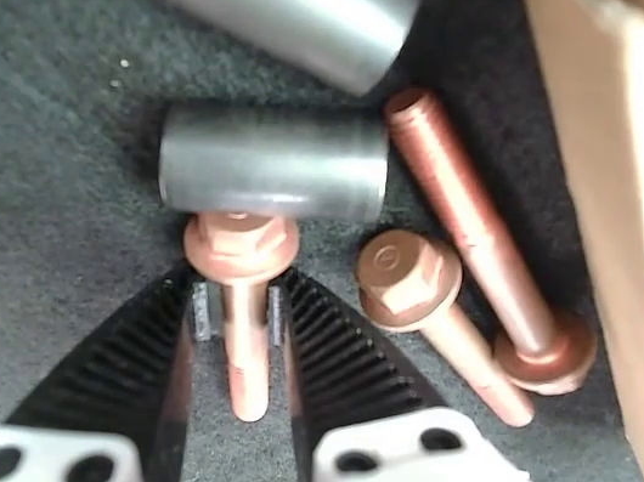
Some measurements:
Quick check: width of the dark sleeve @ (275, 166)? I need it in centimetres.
1.9 centimetres

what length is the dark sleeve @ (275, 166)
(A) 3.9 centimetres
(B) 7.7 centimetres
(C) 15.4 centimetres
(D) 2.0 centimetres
(A) 3.9 centimetres

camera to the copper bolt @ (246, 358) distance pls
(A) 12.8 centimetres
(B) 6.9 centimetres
(A) 12.8 centimetres

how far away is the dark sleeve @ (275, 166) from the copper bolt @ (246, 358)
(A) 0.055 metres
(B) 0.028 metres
(A) 0.055 metres

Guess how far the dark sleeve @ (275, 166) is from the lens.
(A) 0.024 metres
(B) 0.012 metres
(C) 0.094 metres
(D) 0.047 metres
(C) 0.094 metres

